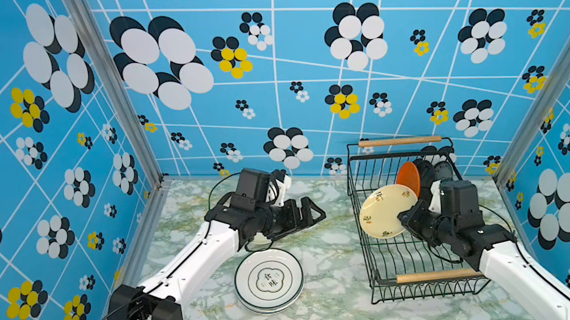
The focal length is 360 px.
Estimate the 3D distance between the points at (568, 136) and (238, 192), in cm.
88.3
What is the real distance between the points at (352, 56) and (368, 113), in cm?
19.1
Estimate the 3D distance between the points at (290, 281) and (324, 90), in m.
0.545
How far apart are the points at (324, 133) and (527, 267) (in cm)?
74.1
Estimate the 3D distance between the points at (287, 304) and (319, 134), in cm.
54.2
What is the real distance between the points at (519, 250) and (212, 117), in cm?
88.6
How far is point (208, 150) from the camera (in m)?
1.182
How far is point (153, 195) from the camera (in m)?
1.244
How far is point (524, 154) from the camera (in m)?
1.137
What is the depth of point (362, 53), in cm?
94.2
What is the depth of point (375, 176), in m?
1.138
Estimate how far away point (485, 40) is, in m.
0.908
